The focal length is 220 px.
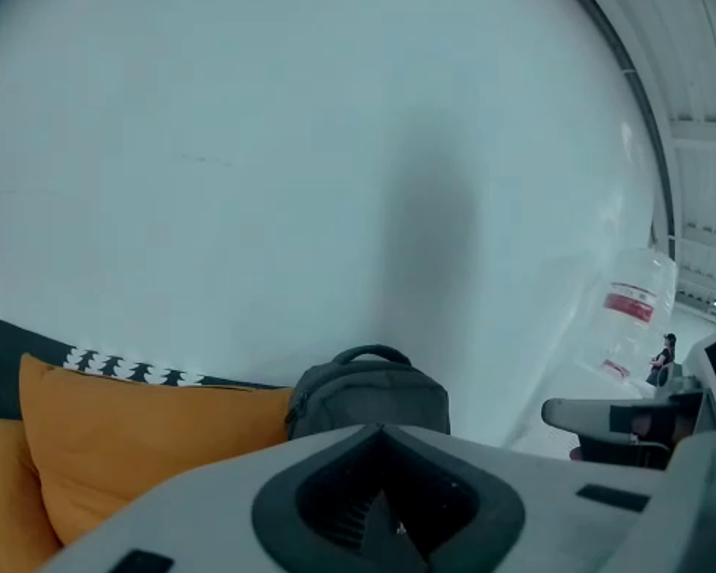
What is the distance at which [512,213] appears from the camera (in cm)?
47.0

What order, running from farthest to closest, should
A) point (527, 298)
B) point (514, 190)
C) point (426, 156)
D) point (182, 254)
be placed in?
point (527, 298) > point (514, 190) > point (426, 156) > point (182, 254)

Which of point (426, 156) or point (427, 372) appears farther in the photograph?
point (427, 372)

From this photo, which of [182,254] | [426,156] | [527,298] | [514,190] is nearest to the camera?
[182,254]

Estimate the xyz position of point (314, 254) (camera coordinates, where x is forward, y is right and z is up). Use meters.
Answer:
(0.376, -0.073, 0.054)

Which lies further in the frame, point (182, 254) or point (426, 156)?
point (426, 156)

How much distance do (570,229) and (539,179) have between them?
0.25 metres

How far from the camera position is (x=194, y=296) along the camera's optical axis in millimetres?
334

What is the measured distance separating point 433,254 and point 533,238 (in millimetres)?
344

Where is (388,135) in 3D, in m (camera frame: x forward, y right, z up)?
(0.362, 0.048, 0.270)

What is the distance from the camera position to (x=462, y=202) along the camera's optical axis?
0.43 m

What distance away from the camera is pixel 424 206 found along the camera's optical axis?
0.41 m

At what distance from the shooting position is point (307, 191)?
0.35 metres

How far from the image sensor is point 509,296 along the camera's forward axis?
0.53 meters

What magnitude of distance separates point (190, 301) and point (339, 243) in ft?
0.90

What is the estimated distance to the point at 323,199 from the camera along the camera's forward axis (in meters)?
0.36

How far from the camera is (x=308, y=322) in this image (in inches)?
15.62

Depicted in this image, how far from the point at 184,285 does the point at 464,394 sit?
724 mm

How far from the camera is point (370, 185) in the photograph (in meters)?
0.37

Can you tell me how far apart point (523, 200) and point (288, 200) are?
548 mm

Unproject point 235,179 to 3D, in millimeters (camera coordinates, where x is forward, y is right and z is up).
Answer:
(317, -190, 168)

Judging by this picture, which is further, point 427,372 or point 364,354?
point 427,372

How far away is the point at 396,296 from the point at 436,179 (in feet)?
0.80
